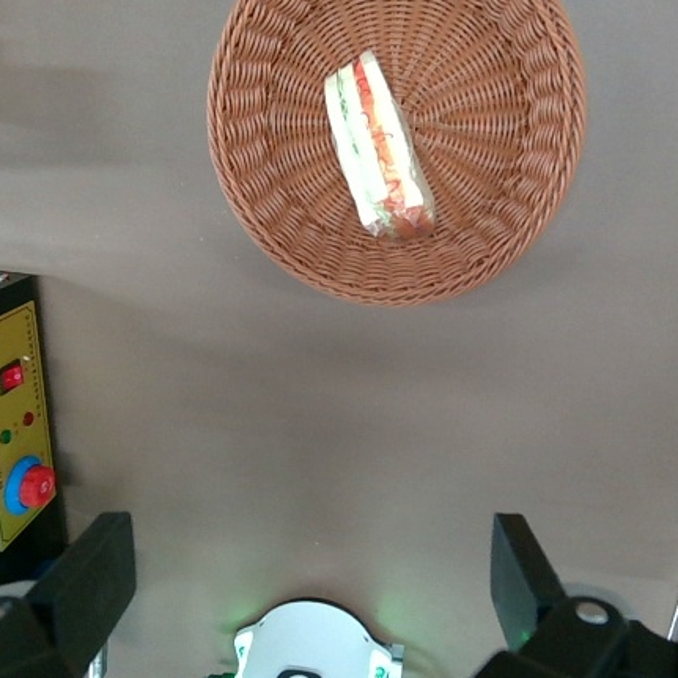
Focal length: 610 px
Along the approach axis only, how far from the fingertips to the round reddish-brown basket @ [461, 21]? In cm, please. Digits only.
36.6

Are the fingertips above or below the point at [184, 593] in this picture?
above

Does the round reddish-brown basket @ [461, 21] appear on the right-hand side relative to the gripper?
yes

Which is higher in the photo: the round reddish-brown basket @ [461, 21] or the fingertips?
the round reddish-brown basket @ [461, 21]

